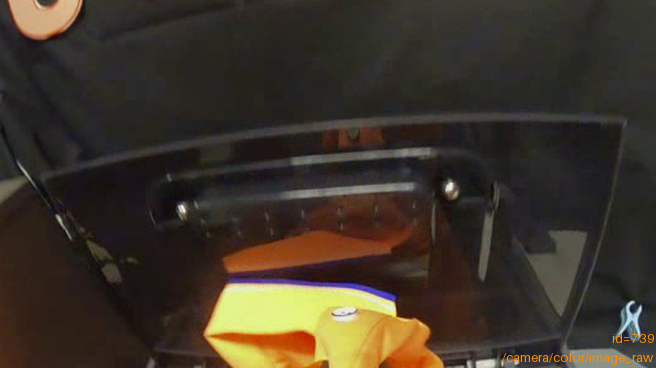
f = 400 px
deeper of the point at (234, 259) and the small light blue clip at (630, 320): small light blue clip at (630, 320)
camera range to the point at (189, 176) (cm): 22.5
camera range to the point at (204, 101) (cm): 76.5
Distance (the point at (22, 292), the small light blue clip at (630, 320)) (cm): 130.1
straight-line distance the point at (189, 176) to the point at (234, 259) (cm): 6.9
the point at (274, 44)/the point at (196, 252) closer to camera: point at (196, 252)
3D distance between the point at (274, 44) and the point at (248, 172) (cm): 53.0
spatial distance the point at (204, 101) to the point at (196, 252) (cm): 58.8
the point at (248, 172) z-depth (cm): 22.0
